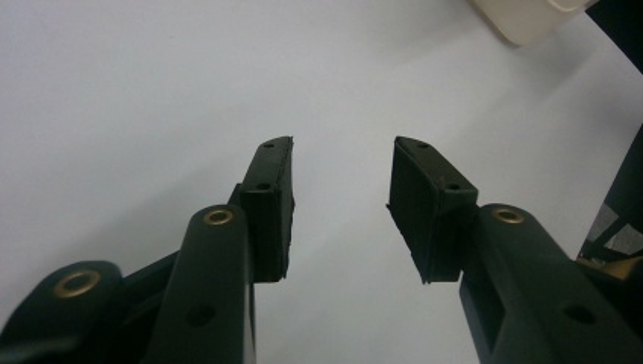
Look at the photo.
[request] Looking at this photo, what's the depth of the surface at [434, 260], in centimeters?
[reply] The camera is 9 cm from the surface at [434, 260].
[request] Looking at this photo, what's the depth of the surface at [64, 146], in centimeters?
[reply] The camera is 15 cm from the surface at [64, 146].
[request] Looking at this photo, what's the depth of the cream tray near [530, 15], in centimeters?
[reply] The camera is 30 cm from the cream tray near [530, 15].
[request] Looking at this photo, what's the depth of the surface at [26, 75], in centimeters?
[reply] The camera is 15 cm from the surface at [26, 75].
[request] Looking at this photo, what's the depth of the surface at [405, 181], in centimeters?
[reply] The camera is 10 cm from the surface at [405, 181].
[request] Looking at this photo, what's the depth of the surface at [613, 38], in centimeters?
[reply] The camera is 47 cm from the surface at [613, 38].
